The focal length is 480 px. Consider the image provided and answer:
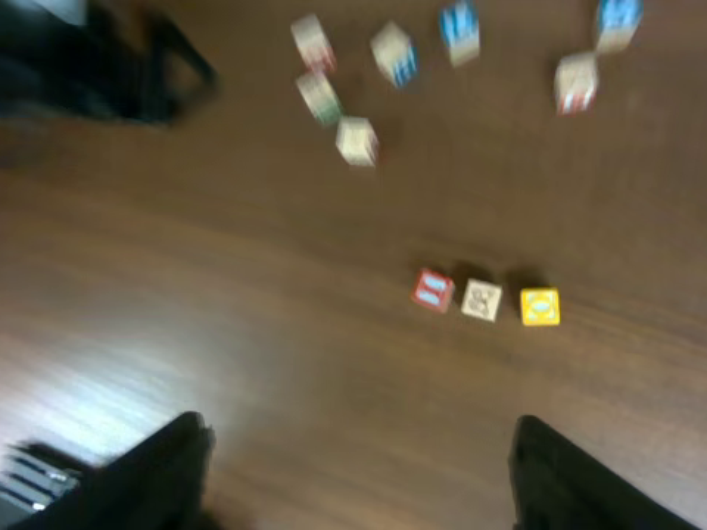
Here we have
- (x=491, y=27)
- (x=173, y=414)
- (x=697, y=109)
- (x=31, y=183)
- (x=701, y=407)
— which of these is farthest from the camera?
(x=31, y=183)

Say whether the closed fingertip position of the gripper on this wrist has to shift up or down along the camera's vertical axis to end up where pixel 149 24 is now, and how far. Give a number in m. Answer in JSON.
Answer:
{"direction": "up", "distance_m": 0.184}

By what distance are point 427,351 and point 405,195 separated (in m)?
0.161

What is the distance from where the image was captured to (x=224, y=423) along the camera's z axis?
20.61 inches

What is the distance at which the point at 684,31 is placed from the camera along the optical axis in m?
0.440

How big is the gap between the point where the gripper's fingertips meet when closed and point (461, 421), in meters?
0.393

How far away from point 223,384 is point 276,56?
382mm

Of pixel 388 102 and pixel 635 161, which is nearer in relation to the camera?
pixel 635 161

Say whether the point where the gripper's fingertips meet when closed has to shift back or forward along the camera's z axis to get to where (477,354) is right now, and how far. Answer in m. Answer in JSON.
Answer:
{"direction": "forward", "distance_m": 0.364}

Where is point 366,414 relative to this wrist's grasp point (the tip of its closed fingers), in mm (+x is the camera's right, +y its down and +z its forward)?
(12, 116, 387)

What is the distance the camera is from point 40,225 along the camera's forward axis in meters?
0.628

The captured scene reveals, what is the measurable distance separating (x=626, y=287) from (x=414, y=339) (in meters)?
0.200

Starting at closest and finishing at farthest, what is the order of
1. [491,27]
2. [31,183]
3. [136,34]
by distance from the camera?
[136,34] < [491,27] < [31,183]

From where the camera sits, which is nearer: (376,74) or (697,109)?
(697,109)

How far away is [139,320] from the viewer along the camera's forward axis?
1.865 feet

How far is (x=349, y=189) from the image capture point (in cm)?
51.4

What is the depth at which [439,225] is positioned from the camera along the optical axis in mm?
483

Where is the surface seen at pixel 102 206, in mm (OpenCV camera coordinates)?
(-317, -73, 603)

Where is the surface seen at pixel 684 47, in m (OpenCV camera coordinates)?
(0.309, -0.203, 0.439)

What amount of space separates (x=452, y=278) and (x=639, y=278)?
0.167m

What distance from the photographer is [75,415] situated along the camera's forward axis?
1.896 feet

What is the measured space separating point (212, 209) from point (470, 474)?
395 millimetres

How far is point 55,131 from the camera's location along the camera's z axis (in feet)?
2.096

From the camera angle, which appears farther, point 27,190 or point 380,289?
point 27,190

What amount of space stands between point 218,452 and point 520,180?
42.7 centimetres

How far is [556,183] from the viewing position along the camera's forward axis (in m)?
0.457

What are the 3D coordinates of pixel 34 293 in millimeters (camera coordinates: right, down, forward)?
(-412, 37, 617)
